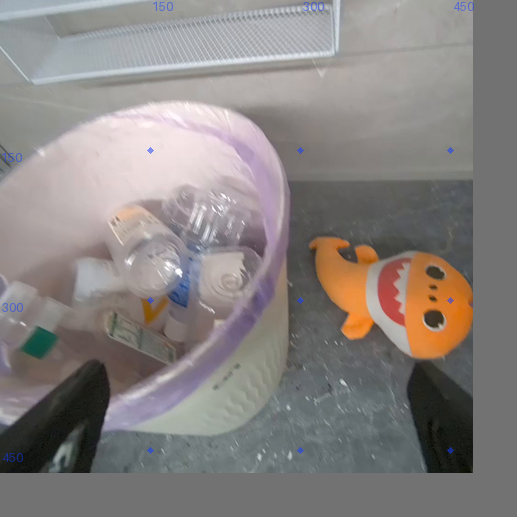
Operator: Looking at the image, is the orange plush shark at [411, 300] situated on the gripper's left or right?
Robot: right
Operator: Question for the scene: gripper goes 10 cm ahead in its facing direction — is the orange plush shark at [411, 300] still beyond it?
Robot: Yes.
